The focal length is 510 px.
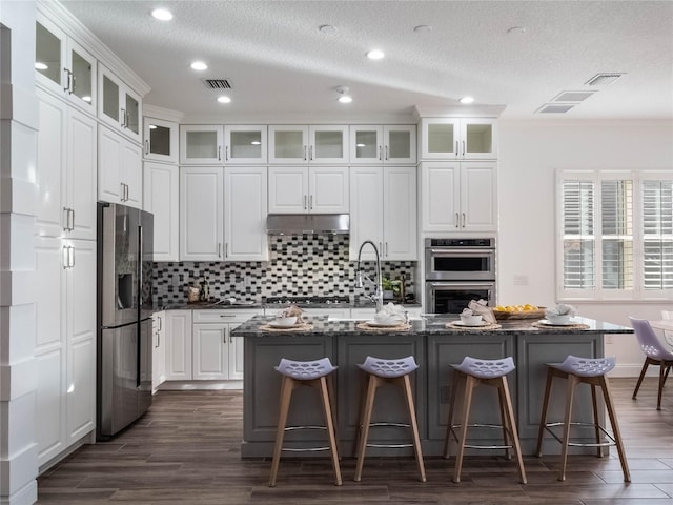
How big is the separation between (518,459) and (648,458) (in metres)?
1.08

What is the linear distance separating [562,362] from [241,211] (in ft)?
11.5

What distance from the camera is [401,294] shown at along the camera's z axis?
18.7 ft

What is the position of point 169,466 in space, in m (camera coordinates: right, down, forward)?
(-1.07, 1.38, 3.29)

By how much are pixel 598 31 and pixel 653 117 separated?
2.82 meters

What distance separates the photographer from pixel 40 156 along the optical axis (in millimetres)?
3072

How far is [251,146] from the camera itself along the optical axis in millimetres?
5547

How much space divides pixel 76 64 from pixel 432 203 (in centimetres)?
339

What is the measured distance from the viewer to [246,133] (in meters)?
5.55

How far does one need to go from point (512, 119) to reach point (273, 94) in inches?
109

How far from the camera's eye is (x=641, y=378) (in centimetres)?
480

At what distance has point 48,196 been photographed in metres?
3.15

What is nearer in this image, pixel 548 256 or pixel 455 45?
pixel 455 45

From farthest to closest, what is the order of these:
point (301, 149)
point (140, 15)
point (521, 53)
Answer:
1. point (301, 149)
2. point (521, 53)
3. point (140, 15)

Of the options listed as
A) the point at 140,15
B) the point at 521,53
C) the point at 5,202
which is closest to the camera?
the point at 5,202

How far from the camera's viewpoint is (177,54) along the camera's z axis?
12.8 feet

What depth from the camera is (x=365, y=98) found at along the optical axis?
16.2ft

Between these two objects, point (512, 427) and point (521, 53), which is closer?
point (512, 427)

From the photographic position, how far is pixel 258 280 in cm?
584

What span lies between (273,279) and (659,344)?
3.87m

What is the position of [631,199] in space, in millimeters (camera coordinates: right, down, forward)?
(3415, -615, 5902)

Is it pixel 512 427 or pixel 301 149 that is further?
pixel 301 149

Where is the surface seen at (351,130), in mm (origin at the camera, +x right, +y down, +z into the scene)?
(166, -1319, 5535)
